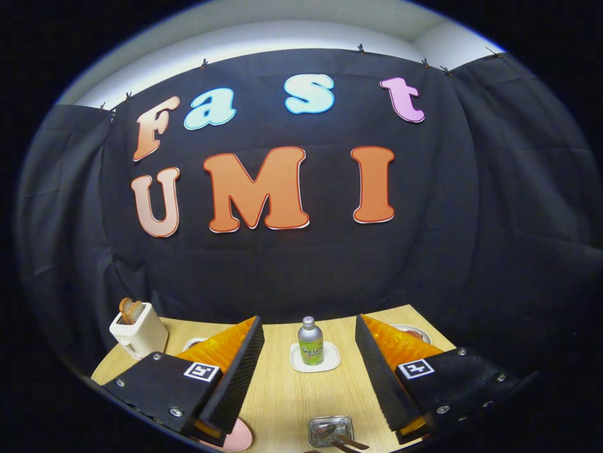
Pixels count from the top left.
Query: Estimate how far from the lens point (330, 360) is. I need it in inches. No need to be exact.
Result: 18
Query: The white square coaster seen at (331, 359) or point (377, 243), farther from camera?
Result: point (377, 243)
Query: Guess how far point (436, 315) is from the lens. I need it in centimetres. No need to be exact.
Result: 76
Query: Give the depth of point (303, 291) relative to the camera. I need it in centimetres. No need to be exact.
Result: 74
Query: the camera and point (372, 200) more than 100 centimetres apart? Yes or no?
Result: No.
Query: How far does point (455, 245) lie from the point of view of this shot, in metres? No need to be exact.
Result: 0.69
